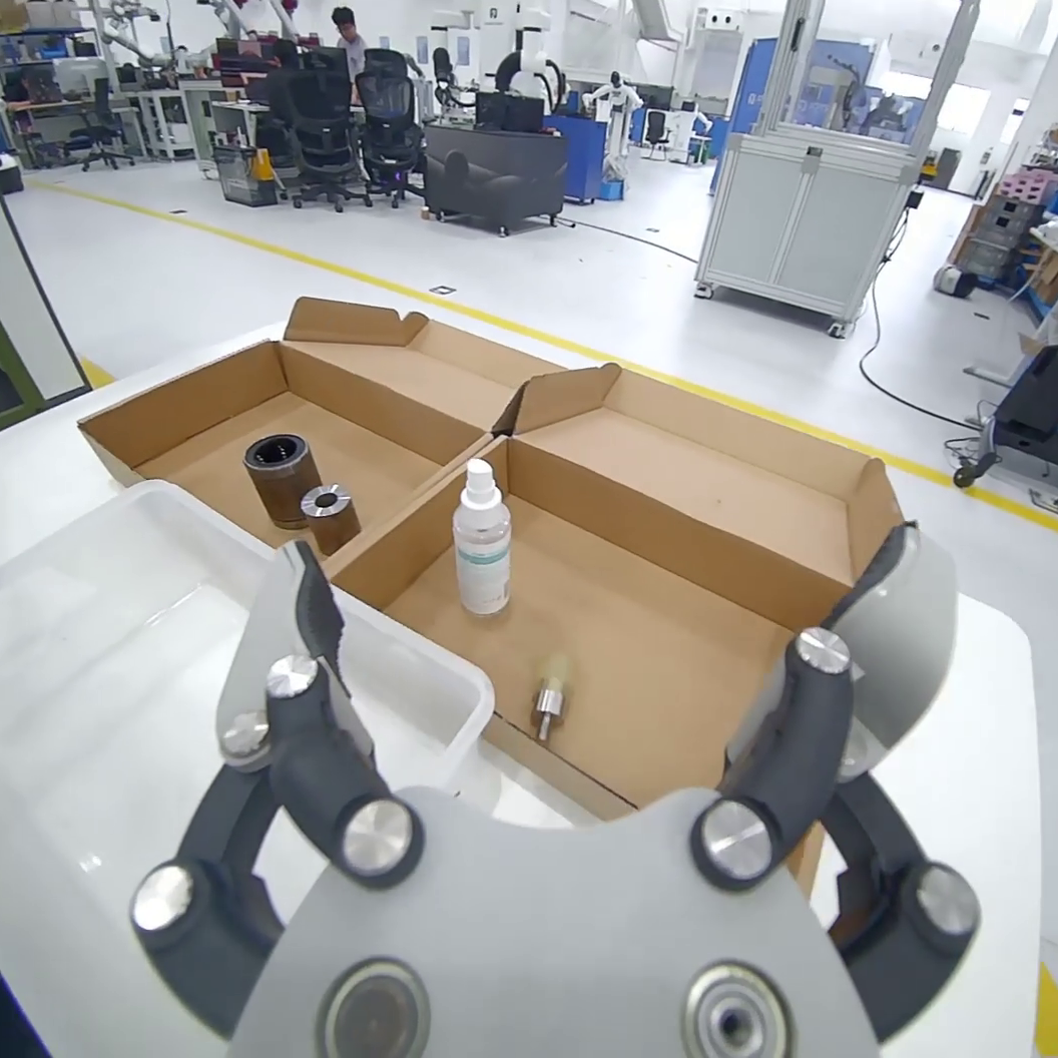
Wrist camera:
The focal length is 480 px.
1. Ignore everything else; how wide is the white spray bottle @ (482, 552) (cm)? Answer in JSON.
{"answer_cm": 3.8}
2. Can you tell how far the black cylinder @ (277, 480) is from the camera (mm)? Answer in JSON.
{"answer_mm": 391}
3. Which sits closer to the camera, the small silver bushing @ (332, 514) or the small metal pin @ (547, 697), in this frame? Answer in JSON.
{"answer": "small metal pin"}
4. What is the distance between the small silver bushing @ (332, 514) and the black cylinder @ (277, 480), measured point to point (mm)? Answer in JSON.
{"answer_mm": 60}
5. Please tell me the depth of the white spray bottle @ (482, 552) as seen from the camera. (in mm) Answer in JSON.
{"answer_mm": 330}
